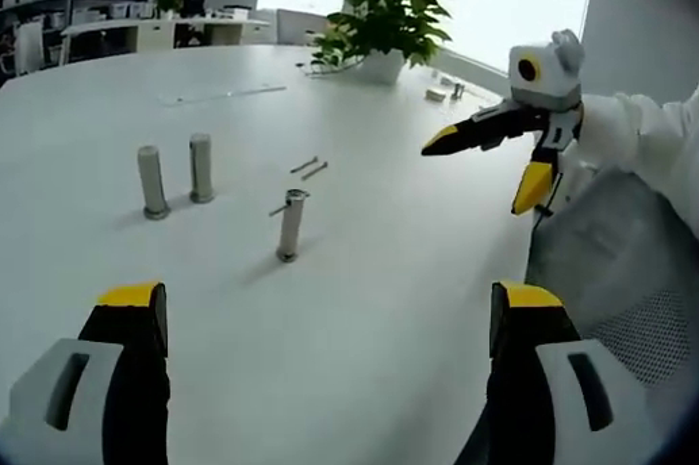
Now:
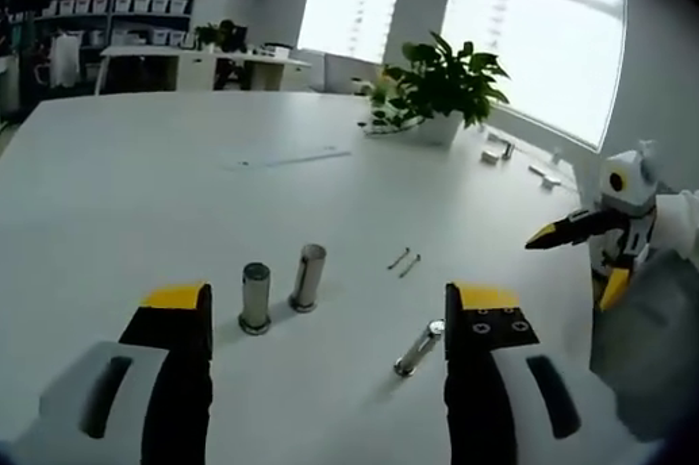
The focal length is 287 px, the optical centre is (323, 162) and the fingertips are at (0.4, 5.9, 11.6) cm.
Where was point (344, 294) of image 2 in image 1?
[242, 190]
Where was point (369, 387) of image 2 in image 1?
[245, 266]
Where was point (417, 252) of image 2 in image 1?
[324, 159]
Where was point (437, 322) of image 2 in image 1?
[297, 191]
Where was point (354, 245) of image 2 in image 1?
[265, 154]
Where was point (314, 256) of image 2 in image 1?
[200, 141]
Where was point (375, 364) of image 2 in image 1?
[251, 248]
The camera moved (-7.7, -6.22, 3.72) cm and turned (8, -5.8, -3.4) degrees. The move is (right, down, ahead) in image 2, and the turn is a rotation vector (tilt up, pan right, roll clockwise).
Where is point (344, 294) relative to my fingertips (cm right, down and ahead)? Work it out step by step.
Same point in image 1: (242, 190)
Lens distortion: small
Without the rotation = (242, 190) rotated by (-8, 5.8, 3.4) degrees = (268, 226)
Parallax in x = 268 - 344 = -76 px
Pixels from centre = 268 - 323 = -55 px
Depth = (focal length * move right - pixels from centre * move ahead) / parallax = (287 * (-7.7) - (-55) * 3.72) / (-76) = (-2209.9 - (-204.6)) / (-76) = -2005.3 / (-76) = 26.4 cm
Right of the camera: about 2.1 cm
Down from the camera: about 13.1 cm
Offset = (right, down, depth) - fingertips = (2.1, 13.1, 26.4) - (0.4, 5.9, 11.6) = (1.7, 7.2, 14.8) cm
If I closed now, would that point be between the fingertips? no
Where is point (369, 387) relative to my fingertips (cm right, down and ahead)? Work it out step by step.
Same point in image 1: (245, 266)
Lens distortion: too large to triangulate
Depth by eye: about 16.5 cm
Right of the camera: about 3.5 cm
Down from the camera: about 17.0 cm
Offset = (right, down, depth) - fingertips = (3.5, 17.0, 16.5) - (0.4, 5.9, 11.6) = (3.1, 11.1, 4.9) cm
If I closed now, would that point be between the fingertips? no
